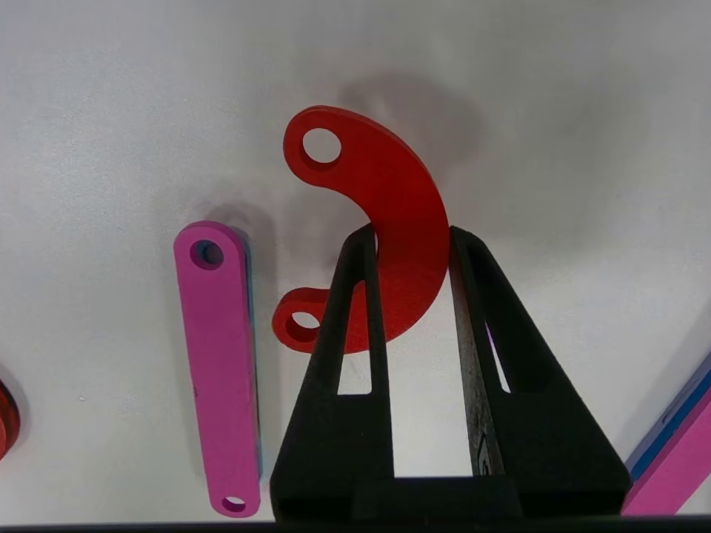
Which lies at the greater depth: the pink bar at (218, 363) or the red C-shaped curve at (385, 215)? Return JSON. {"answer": "pink bar"}
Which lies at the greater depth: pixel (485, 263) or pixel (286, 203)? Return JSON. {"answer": "pixel (286, 203)"}
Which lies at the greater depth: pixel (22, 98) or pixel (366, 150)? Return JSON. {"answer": "pixel (22, 98)"}
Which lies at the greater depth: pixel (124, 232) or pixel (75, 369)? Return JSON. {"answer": "pixel (75, 369)"}
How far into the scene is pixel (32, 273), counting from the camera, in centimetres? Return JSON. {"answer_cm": 16.1}
